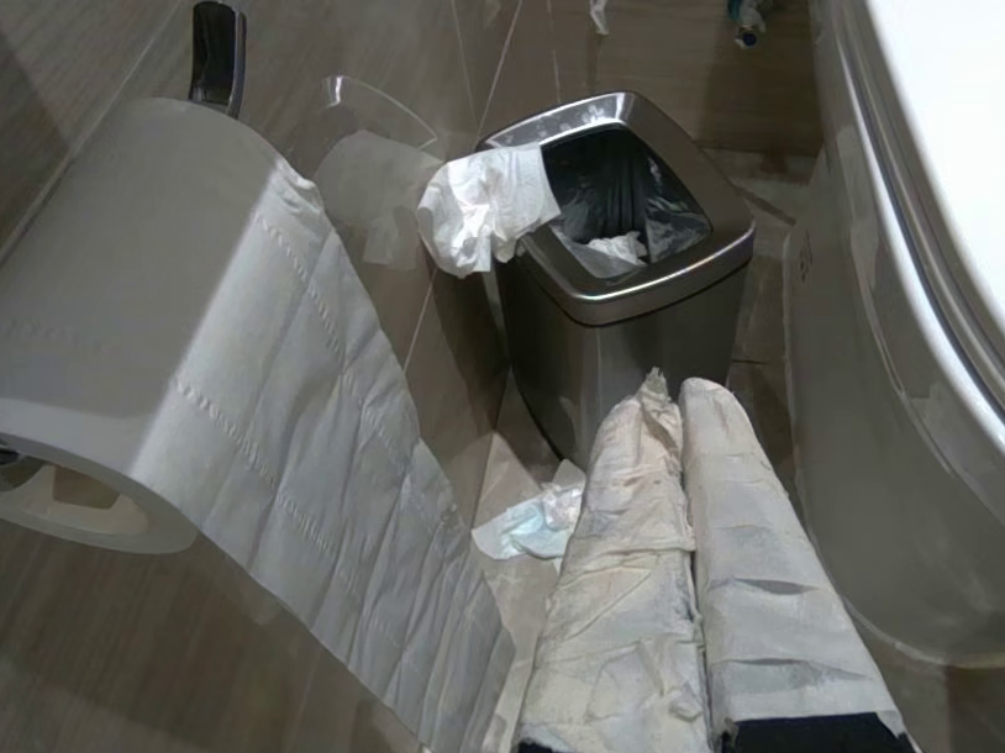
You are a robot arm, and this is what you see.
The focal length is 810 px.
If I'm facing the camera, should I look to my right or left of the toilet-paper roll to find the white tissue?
left
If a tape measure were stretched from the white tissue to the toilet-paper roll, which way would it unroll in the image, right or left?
left
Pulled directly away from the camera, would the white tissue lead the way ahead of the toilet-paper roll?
yes
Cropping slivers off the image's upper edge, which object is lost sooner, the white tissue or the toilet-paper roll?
the white tissue
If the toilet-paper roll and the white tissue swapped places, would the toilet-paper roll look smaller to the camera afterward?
yes
